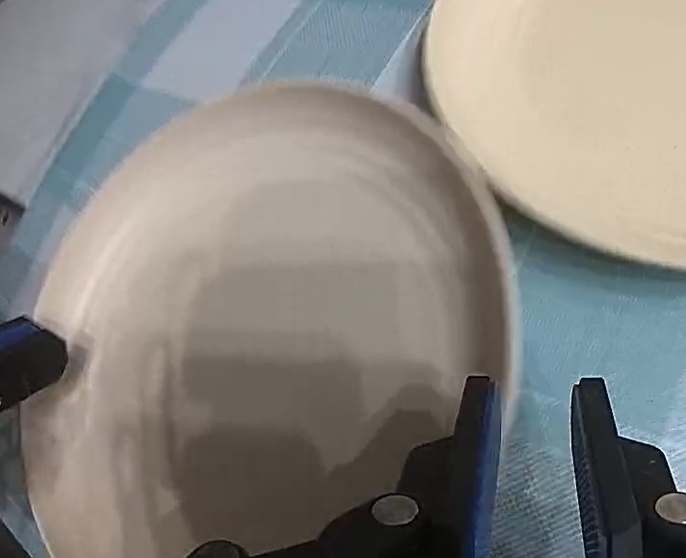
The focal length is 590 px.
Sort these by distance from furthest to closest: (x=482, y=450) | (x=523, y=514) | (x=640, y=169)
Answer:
(x=640, y=169)
(x=523, y=514)
(x=482, y=450)

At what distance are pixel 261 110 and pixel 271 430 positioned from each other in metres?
0.111

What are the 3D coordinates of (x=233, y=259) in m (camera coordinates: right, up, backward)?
(-0.040, 0.006, -0.212)

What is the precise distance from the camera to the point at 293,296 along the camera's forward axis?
19.7 cm

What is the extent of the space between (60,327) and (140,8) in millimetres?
432

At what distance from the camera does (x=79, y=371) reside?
0.218 metres

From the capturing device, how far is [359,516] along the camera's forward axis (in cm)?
8.1

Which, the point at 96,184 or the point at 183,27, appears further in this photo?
the point at 183,27

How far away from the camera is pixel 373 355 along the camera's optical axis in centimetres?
17.7

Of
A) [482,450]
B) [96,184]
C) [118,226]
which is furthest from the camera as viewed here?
[96,184]

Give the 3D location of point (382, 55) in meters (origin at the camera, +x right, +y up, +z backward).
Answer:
(0.013, 0.095, -0.242)

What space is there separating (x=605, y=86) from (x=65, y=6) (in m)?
0.689

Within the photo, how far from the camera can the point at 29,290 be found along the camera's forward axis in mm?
280

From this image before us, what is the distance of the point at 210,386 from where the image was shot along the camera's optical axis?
201 mm

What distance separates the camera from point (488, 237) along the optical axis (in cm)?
15.7

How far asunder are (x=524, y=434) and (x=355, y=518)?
96mm

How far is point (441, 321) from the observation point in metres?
0.170

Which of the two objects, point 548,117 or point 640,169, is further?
point 548,117

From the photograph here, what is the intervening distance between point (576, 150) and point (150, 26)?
10.86 inches

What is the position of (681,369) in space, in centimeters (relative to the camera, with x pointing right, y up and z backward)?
(9.5, -2.8, -14.8)

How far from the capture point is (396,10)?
252 mm

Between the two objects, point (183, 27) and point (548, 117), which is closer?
point (548, 117)

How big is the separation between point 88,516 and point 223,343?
0.086m
